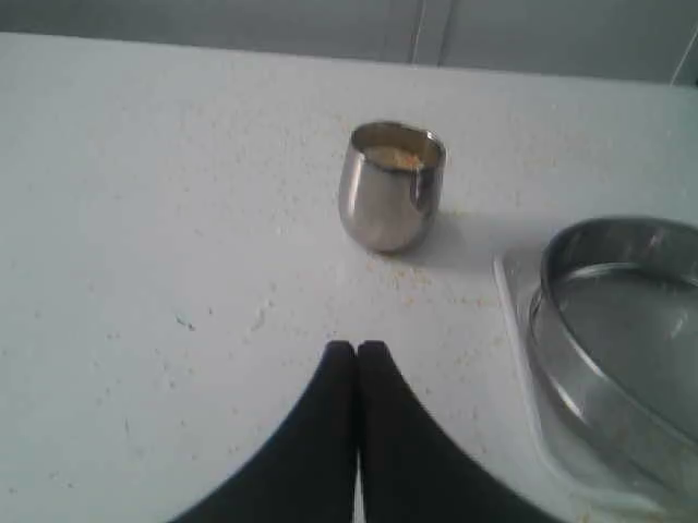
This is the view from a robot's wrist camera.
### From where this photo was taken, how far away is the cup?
13.9 in from the camera.

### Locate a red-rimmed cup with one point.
I don't see a red-rimmed cup.

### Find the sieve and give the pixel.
(622, 326)

